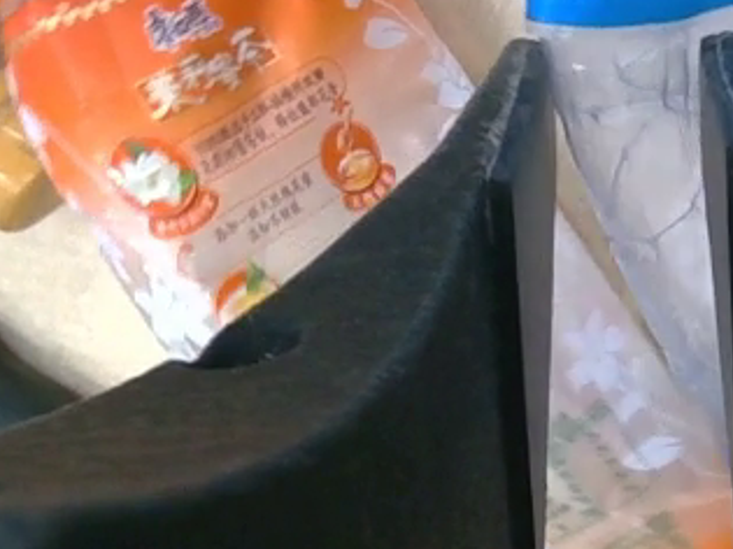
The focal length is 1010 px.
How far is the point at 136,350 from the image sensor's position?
0.839 ft

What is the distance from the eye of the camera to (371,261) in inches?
3.25

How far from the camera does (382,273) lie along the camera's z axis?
3.16 inches

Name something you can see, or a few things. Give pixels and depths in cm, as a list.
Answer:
- orange-label bottle (233, 101): 18.5 cm

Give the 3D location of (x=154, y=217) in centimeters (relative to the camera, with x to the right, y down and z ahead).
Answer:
(-3.5, -1.0, 18.6)

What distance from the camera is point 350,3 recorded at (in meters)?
0.187

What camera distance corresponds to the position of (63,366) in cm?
26.7

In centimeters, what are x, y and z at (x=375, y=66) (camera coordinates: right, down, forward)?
(0.2, -3.7, 18.6)

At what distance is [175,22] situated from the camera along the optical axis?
0.185m

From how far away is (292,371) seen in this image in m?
0.068

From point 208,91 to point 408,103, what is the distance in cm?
3.4

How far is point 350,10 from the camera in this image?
18.7 cm
